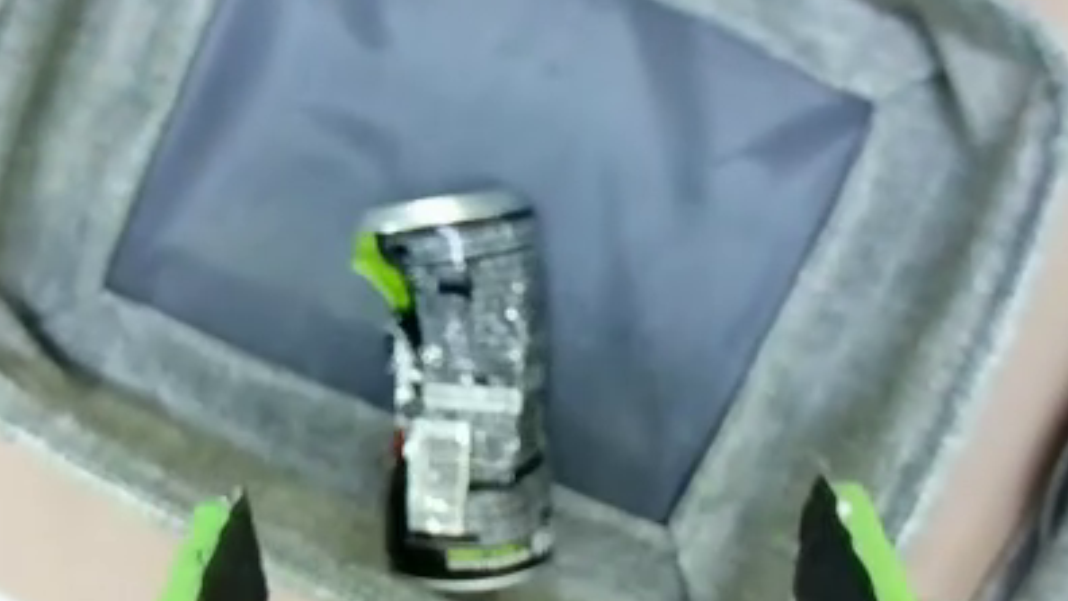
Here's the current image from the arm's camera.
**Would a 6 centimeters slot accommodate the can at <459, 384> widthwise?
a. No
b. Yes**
b. Yes

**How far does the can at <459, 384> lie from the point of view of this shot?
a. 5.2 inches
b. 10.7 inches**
b. 10.7 inches

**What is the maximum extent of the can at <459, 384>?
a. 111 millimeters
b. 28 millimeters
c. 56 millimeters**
a. 111 millimeters

